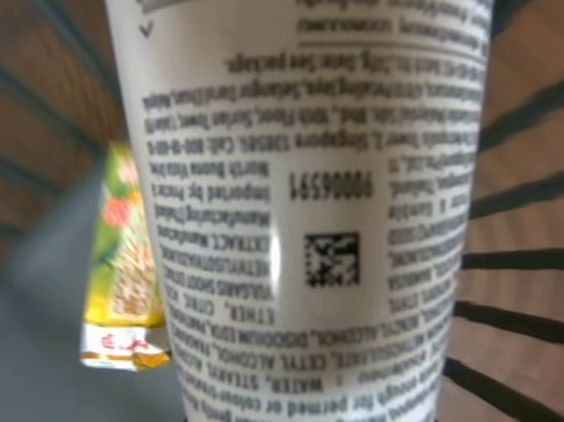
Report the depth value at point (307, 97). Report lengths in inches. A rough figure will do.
The camera is 2 in from point (307, 97).
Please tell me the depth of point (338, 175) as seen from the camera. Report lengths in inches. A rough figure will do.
Depth: 2 in.
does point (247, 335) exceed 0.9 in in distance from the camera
Yes
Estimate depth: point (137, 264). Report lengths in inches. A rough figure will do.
The depth is 11 in.
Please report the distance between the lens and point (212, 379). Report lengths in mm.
Around 61 mm.
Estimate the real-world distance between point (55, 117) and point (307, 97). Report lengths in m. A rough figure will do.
That's roughly 0.23 m.
